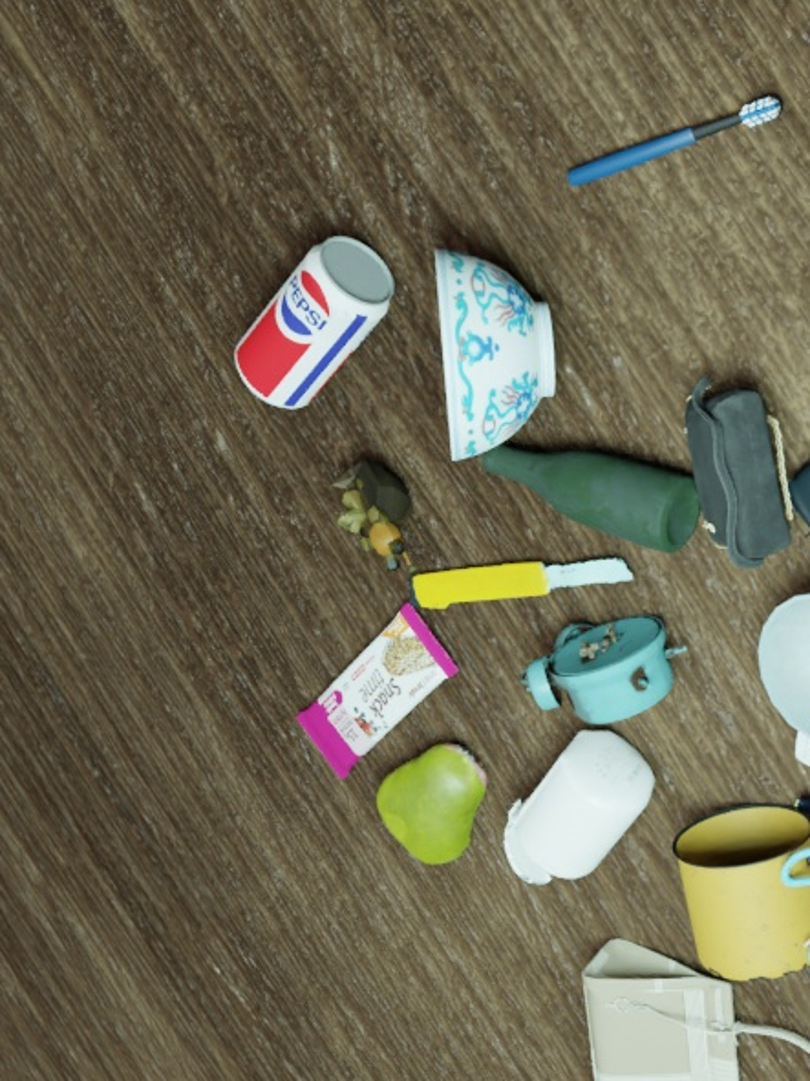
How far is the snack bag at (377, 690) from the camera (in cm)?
140.6
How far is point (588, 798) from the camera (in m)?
1.247
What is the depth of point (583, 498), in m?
1.161
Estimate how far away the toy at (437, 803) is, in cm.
138.1
